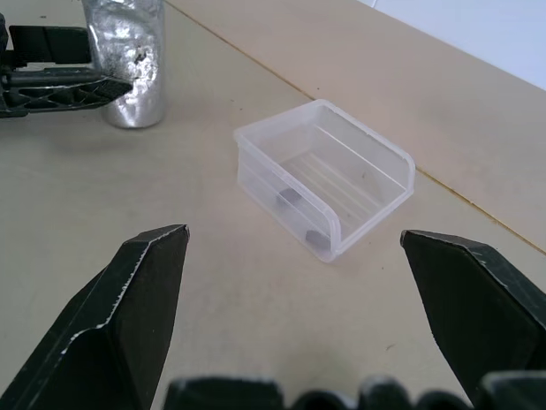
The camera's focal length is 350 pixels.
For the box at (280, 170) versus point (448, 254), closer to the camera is point (448, 254).
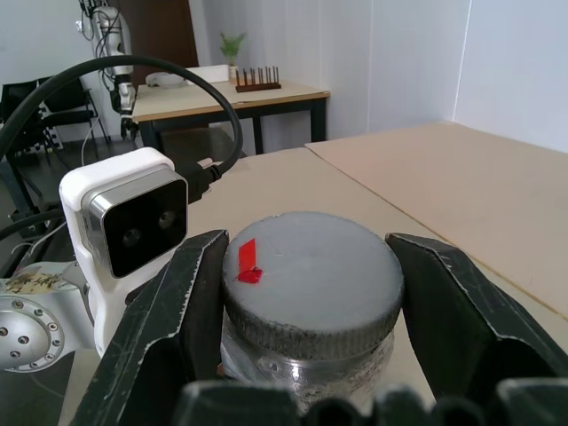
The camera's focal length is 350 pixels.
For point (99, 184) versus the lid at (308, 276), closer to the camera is the lid at (308, 276).
